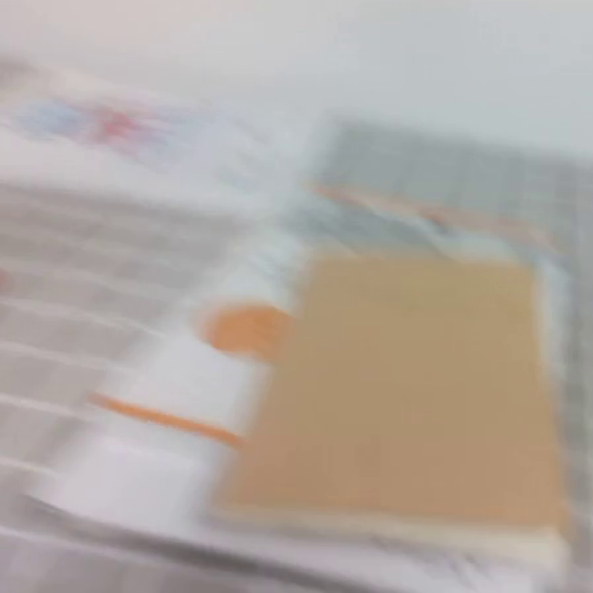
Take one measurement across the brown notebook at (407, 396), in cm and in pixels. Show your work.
Physical size: about 13.3 cm
Edges: (270, 378), (554, 416)
Size in pixels = sqrt((554 - 270)^2 + (416 - 378)^2) = 287 px
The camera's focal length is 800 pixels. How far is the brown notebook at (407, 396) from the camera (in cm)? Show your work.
Distance from the camera = focal length * physical size / size in pixels = 800 * 13.3 / 287 = 37.1 cm
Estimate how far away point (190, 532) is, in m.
0.33
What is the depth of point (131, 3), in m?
0.76
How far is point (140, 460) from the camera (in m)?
0.35
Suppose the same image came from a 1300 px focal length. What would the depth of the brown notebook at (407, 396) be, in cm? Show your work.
Distance from the camera = focal length * physical size / size in pixels = 1300 * 13.3 / 287 = 60.2 cm
